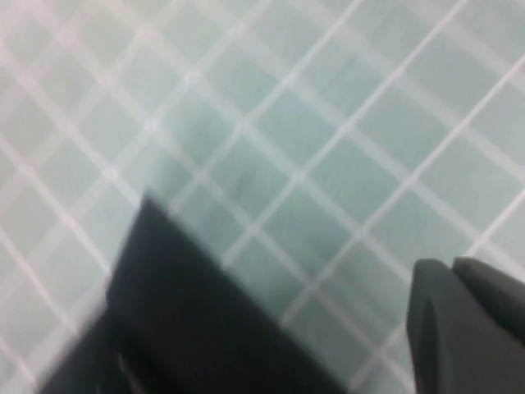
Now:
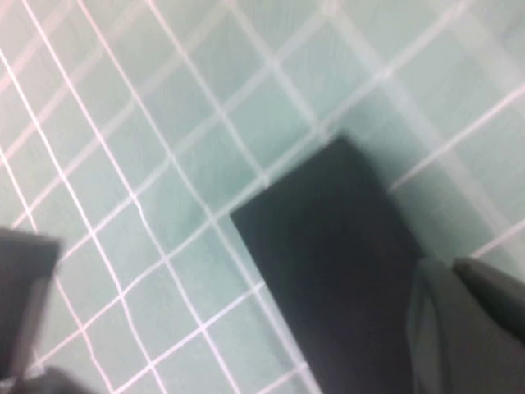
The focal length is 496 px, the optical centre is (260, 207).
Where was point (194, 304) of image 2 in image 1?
out of view
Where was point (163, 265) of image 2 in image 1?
out of view
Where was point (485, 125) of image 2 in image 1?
[240, 242]
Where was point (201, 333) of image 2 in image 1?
out of view
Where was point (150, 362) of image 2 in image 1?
out of view
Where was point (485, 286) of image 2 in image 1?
on the gripper
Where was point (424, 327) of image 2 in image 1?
on the gripper
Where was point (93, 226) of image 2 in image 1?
out of view
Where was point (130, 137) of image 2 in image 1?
out of view
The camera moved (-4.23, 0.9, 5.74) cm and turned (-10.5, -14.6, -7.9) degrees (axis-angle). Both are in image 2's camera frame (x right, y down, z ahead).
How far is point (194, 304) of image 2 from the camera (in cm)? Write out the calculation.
Same point in image 1: out of view, so can't triangulate
Estimated depth ≈ 30.6 cm
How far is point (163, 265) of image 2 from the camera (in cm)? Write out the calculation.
Same point in image 1: out of view, so can't triangulate
Estimated depth ≈ 31.7 cm
